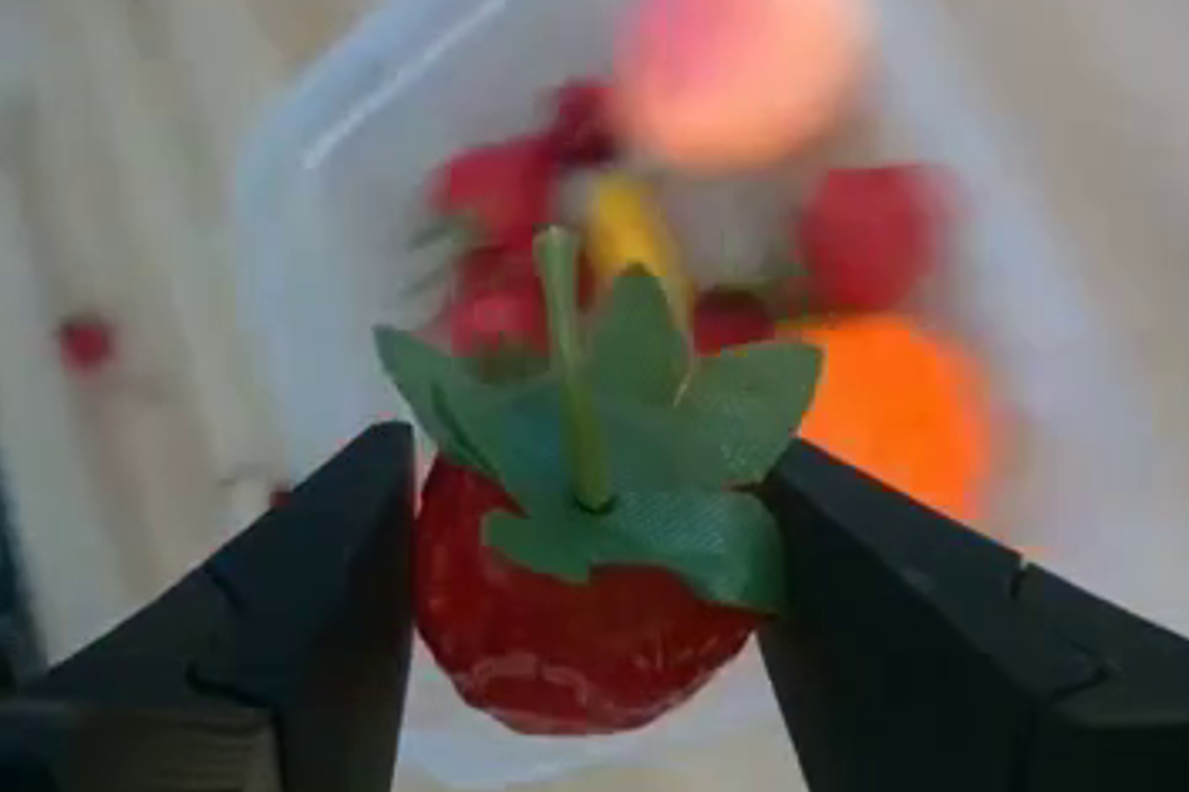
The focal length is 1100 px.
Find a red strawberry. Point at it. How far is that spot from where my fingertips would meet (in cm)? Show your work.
Where the fingertips would meet: at (608, 474), depth ≈ 10.9 cm
Red strawberry: at (877, 210), depth ≈ 22.2 cm
Ahead = object depth - fingertip depth = 22.2 - 10.9 = 11.3 cm
Right of the fingertips ≈ 6.5 cm
Down from the fingertips ≈ -3.4 cm
Straight-line distance = √(ahead² + right² + down²) = √(11.3² + 6.5² + (-3.4)²) = 13.5 cm
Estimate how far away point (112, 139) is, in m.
0.44
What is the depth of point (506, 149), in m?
0.28
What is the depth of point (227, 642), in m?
0.06
